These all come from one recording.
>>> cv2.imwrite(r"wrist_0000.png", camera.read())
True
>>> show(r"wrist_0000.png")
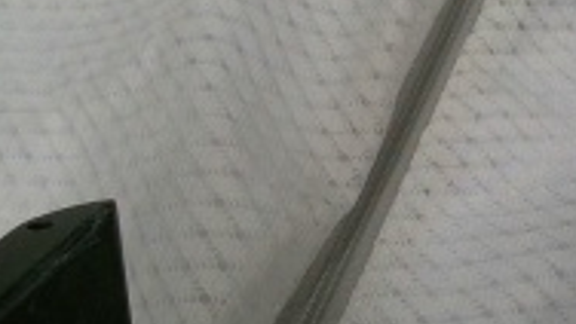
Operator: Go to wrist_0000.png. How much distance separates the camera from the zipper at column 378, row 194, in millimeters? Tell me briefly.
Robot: Close to 154mm.
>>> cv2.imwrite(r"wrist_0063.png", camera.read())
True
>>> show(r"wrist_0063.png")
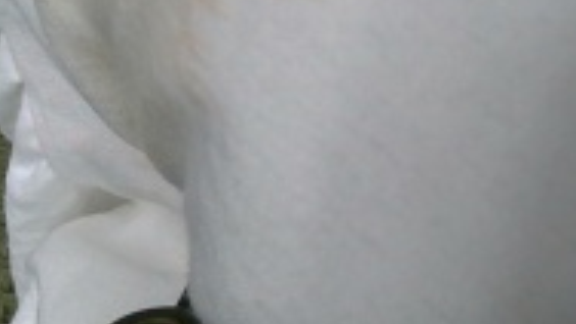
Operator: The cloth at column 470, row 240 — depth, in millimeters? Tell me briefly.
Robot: Maybe 61mm.
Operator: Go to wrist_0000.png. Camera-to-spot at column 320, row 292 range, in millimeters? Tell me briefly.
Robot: Depth: 144mm.
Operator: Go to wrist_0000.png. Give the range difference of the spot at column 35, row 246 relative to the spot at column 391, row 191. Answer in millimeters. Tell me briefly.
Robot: Something like -70mm.
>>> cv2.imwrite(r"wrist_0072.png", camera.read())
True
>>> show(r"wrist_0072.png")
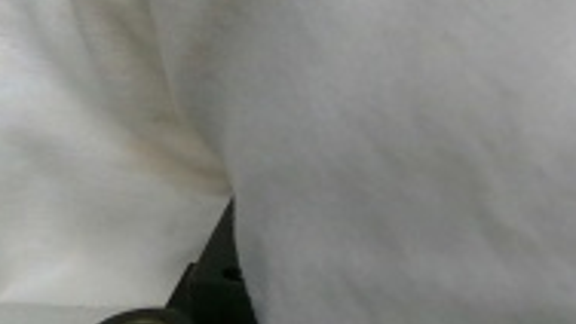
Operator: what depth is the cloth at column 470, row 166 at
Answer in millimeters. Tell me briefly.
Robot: 64mm, roughly.
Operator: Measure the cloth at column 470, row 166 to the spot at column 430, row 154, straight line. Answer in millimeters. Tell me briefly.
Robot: About 4mm.
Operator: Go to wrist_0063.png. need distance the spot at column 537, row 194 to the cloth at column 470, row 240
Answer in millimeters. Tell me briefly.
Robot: That's roughly 8mm.
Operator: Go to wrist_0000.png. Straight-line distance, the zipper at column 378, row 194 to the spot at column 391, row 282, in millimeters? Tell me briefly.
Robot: ~22mm
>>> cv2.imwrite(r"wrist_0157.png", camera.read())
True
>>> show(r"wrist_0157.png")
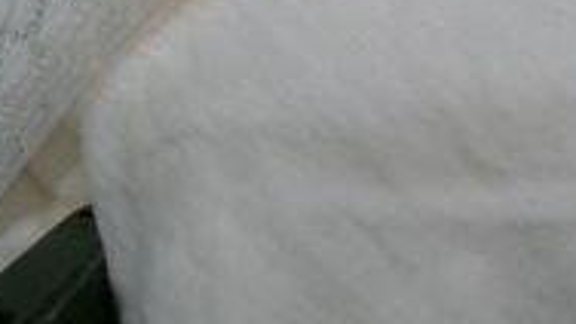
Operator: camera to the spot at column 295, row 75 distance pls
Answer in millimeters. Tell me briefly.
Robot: About 75mm.
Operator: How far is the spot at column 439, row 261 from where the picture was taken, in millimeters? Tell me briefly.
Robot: The spot at column 439, row 261 sits about 65mm away.
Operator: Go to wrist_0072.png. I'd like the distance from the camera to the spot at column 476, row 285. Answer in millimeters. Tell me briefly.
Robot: Approximately 63mm.
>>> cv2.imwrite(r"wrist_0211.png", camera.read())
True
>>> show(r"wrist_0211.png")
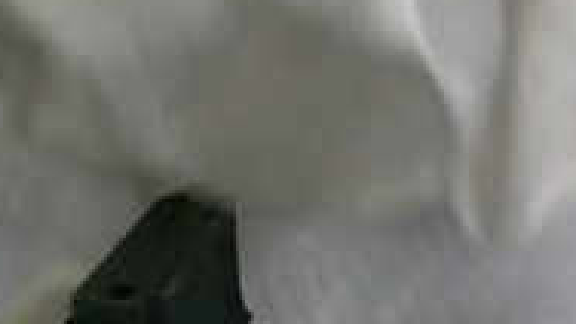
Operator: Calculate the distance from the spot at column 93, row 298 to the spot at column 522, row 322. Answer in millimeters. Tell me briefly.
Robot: Around 87mm.
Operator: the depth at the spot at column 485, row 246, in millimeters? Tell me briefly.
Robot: Roughly 127mm.
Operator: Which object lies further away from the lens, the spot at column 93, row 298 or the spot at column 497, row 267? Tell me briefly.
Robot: The more distant is the spot at column 497, row 267.
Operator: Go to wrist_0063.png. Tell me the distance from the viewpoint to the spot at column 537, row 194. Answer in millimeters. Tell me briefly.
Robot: Depth: 60mm.
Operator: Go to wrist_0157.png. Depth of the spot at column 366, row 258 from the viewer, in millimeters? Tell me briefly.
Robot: Approximately 68mm.
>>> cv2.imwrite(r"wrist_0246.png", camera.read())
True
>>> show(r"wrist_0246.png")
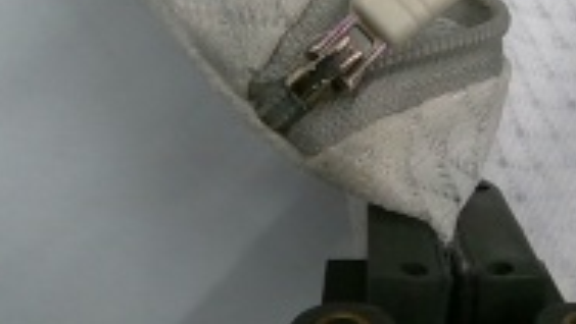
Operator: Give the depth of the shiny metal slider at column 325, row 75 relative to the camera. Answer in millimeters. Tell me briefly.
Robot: Looks like 87mm.
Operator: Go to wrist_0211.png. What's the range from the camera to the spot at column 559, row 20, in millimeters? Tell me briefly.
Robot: It's 134mm away.
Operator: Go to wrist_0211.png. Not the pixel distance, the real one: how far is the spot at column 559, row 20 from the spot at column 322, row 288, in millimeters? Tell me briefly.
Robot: About 73mm.
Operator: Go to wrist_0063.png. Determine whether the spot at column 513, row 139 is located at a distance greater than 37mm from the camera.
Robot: yes
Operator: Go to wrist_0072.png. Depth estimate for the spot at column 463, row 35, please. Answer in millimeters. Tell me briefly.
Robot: Maybe 66mm.
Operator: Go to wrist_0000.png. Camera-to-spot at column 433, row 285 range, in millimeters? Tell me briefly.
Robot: Estimated at 141mm.
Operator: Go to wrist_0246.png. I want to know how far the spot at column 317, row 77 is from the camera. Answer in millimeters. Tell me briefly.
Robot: Around 88mm.
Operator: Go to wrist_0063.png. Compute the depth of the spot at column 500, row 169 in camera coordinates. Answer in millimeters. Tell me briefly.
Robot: Its depth is about 60mm.
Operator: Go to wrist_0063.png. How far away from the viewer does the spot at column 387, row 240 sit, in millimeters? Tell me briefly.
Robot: Roughly 62mm from the viewpoint.
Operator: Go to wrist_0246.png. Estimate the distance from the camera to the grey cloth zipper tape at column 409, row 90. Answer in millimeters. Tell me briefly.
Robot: I'd say 90mm.
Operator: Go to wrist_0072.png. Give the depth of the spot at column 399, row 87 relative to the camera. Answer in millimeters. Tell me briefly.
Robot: 68mm.
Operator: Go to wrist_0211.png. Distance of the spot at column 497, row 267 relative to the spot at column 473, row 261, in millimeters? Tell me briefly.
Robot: Best guess: 5mm.
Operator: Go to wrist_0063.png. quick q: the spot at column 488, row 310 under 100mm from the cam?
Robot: yes
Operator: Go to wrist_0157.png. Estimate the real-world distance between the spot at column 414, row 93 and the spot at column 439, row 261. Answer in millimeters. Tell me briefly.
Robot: It's about 18mm.
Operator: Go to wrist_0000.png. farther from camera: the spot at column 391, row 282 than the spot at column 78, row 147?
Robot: no
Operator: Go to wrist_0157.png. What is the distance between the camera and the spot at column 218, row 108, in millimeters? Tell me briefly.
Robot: Looks like 77mm.
